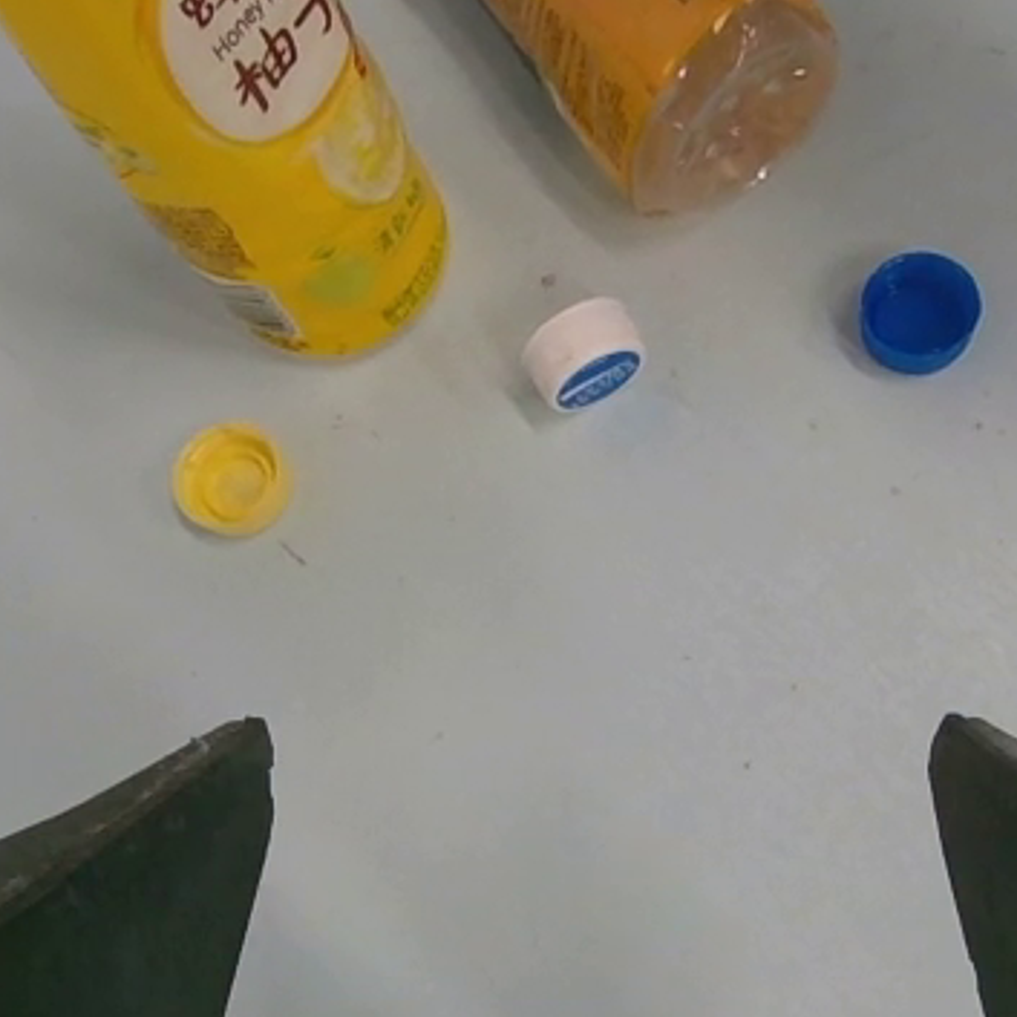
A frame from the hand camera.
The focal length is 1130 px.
Is the white cap at pixel (586, 355)'s width under 1 cm? Return a boolean.

False

Find the true width of the yellow cap at pixel (229, 476). Report lengths in cm. Tell me briefly.

Around 3.3 cm across.

Which lies at a shorter distance from the camera: the orange bottle at pixel (649, 47) or the yellow cap at pixel (229, 476)? Answer in a sentence.

The orange bottle is closest.

Width across the blue cap at pixel (920, 312), please. Report lengths in cm. Tell me briefly.

Close to 3.2 cm.

What's the camera's distance to the yellow bottle at pixel (231, 90)? Report lengths in cm. Answer in a sentence.

It's roughly 22.6 cm from the lens.

